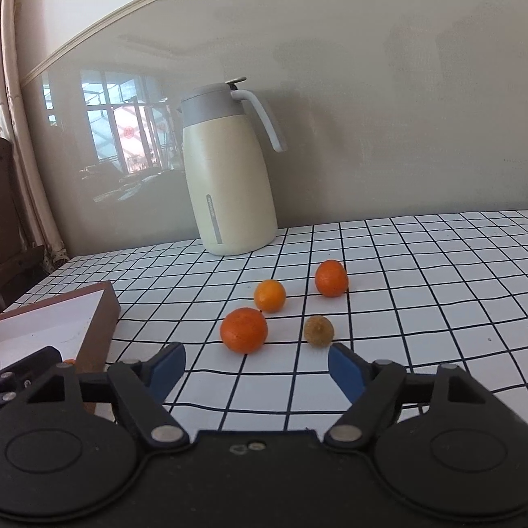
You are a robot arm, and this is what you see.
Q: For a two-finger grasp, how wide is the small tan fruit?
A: 2.6 centimetres
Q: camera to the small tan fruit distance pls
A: 24.2 centimetres
